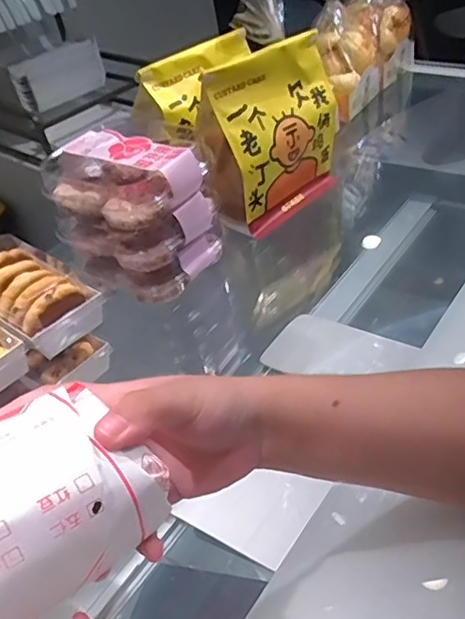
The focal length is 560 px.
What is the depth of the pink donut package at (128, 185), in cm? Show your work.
Endpoints: (53, 156), (197, 193)
Real size ≈ 16.0 cm
Apparent size = √((197 − 53)² + (193 − 156)²) = 149 px
Depth = focal length × real size ÷ apparent size = 560 × 16.0 ÷ 149 = 60.1 cm
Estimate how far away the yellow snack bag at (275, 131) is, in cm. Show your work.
Endpoints: (209, 70), (258, 226)
Real size ≈ 21.1 cm
Apparent size = √((258 − 209)² + (226 − 70)²) = 164 px
Depth = focal length × real size ÷ apparent size = 560 × 21.1 ÷ 164 = 72.0 cm
